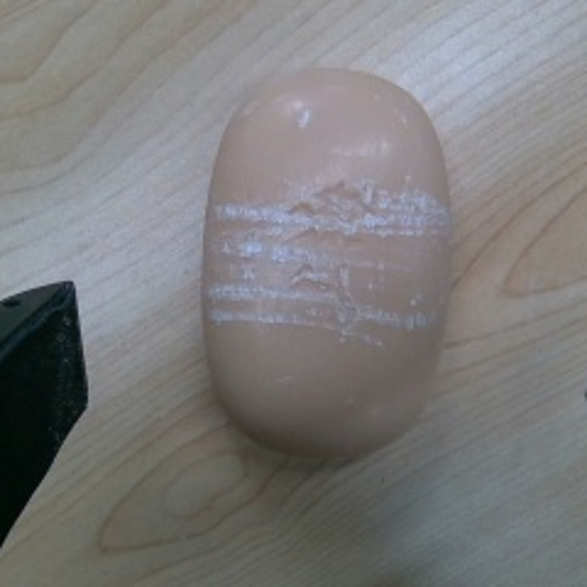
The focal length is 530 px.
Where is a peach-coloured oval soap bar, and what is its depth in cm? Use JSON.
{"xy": [326, 258], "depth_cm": 11.7}
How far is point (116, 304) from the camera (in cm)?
14.4
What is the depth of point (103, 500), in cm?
14.3
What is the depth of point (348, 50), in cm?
14.6
